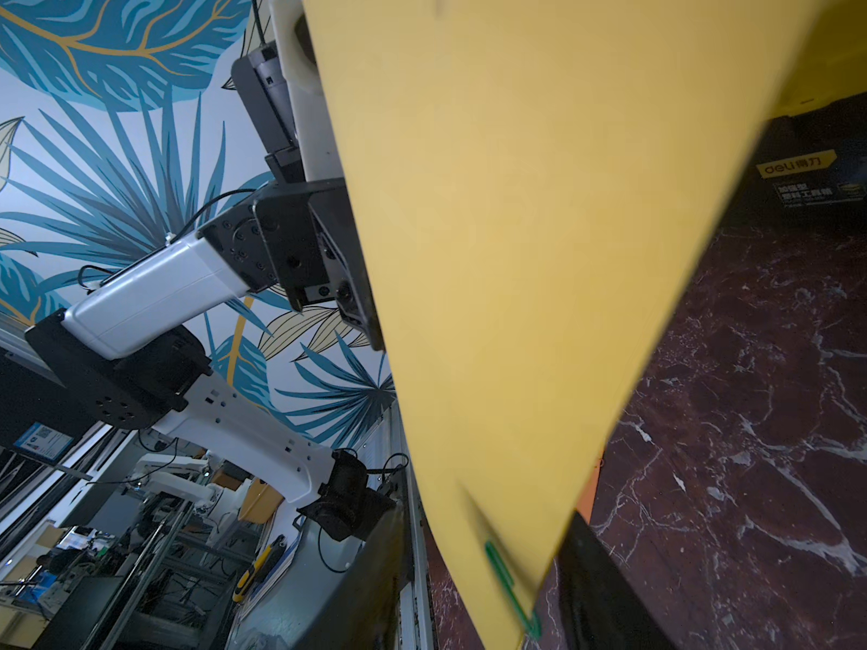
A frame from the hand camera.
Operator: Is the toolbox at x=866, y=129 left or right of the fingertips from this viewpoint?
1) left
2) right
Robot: 2
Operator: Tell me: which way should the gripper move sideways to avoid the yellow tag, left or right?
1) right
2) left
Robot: 2
